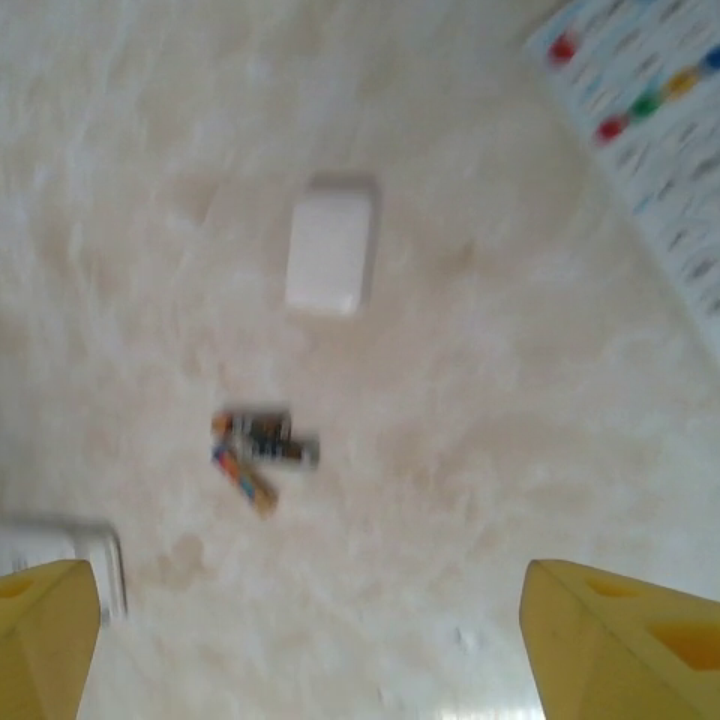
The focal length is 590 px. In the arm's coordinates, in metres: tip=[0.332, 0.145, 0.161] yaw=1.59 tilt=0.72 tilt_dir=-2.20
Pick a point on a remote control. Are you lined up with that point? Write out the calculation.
Remote control: pixel (668, 86)
Spot straight below the gripper: (542, 447)
Gap right in the image: about 0.039 m
Gap up in the image: about 0.114 m
Image right, in the arm's axes = (cos(yaw), sin(yaw)) = (cos(1.59), sin(1.59)) = (-0.019, 1.000)
Image up, in the arm's axes = (-sin(yaw), cos(yaw)) = (-1.000, -0.019)
Move = gap right * image right + gap up * image up = 0.039 * (-0.019, 1.000) + 0.114 * (-1.000, -0.019) = (-0.115, 0.037) m
Goal = tip + move = (0.332, 0.145) + (-0.115, 0.037) = (0.217, 0.182) m
Length of the move = sqrt((-0.115)^2 + 0.037^2) = 0.121 m
Lined up (within 0.02 m)? 0.121 >= 0.02, so no
